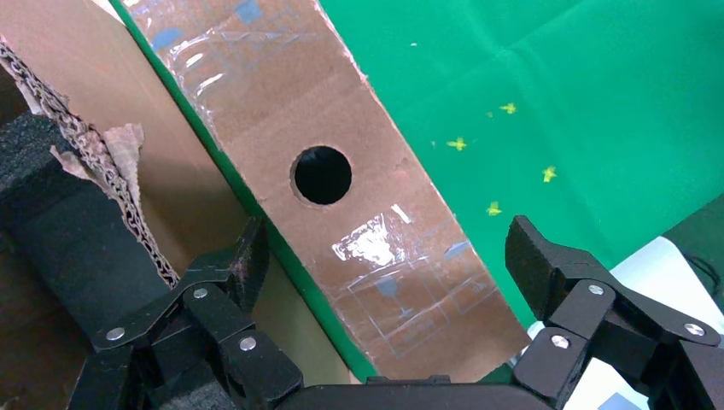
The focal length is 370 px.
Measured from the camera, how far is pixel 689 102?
41.3 centimetres

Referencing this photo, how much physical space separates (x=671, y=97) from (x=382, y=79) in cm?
32.7

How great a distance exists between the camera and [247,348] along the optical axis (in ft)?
0.280

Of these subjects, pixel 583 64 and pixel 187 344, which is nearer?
pixel 187 344

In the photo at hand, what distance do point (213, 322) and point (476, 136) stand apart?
346mm

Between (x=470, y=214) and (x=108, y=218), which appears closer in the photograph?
(x=108, y=218)

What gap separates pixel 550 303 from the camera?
0.407 feet

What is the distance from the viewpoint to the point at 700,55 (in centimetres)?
40.5

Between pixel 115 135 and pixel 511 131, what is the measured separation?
0.360m

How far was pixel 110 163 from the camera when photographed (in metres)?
0.126

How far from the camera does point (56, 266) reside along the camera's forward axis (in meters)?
0.289

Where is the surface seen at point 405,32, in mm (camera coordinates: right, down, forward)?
(41, -173, 361)

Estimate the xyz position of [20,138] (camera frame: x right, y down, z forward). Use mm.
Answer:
(-205, -43, 221)

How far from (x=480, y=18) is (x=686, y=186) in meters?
0.317

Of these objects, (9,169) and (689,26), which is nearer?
(9,169)

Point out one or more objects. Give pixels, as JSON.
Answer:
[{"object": "cardboard box", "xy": [359, 192]}]

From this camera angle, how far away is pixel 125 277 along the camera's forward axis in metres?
0.296

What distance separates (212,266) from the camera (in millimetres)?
121
